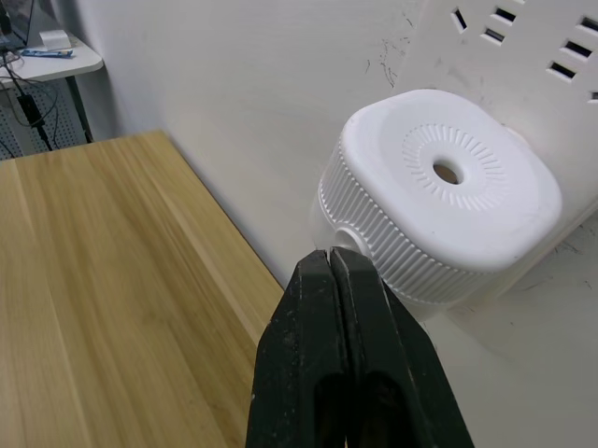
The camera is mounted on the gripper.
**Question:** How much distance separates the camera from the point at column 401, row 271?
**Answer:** 8.6 cm

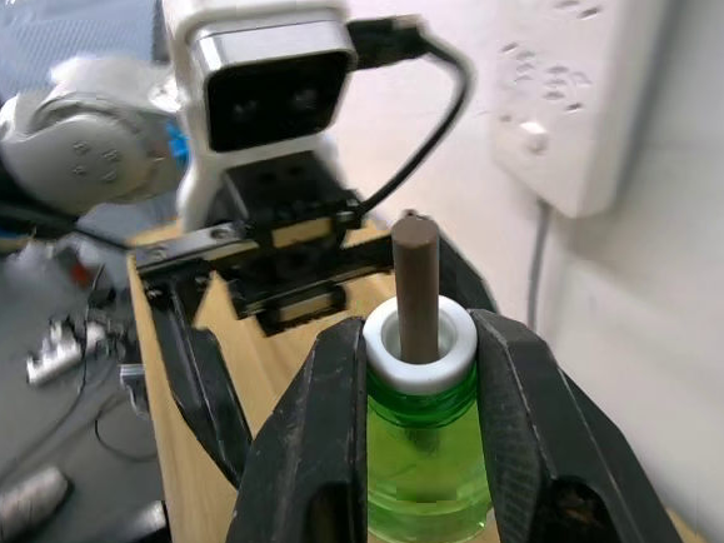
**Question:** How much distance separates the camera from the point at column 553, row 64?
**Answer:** 21.9 cm

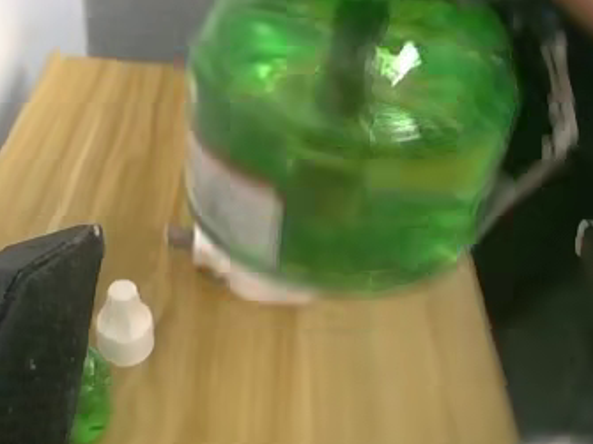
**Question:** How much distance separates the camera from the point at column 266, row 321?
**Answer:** 36.0 cm

